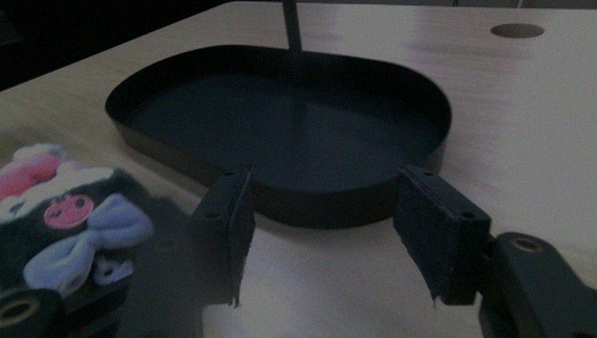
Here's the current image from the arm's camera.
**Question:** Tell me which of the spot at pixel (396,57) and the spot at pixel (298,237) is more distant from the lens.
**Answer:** the spot at pixel (396,57)

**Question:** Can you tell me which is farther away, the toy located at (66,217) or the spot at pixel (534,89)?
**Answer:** the spot at pixel (534,89)

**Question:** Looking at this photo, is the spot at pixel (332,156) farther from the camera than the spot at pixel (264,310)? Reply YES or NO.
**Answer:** YES

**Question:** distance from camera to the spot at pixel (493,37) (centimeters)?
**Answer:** 32.9 centimetres

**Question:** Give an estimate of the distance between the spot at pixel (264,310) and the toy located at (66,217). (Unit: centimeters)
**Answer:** 10.2 centimetres

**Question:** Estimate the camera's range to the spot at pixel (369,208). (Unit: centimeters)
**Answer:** 15.8 centimetres

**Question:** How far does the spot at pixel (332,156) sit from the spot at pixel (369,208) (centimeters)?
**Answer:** 5.9 centimetres

